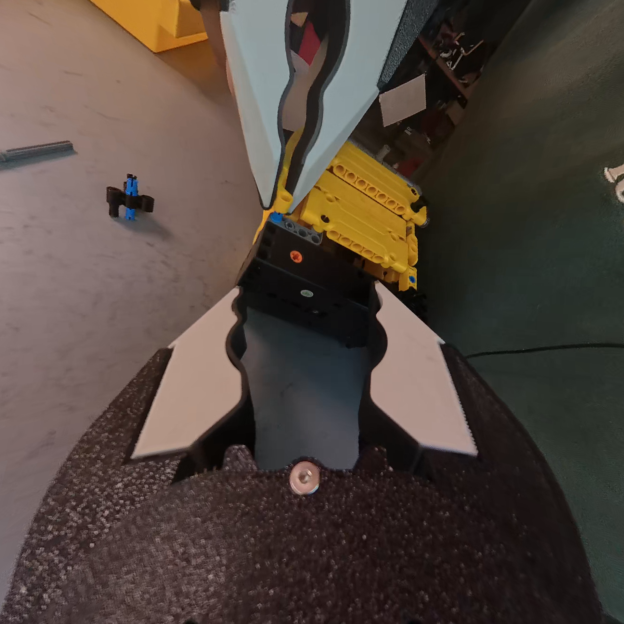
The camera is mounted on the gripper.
[INFO] the spot at (129, 273) or the spot at (72, 333) farther away: spot at (129, 273)
[INFO] camera depth of the spot at (29, 251) (centimetres): 13
[INFO] camera-to-spot at (557, 209) distance (centimetres): 15
[INFO] the spot at (428, 101) depth estimate (centimetres): 307
[INFO] the spot at (41, 256)/the spot at (441, 103) closer to camera: spot at (41, 256)
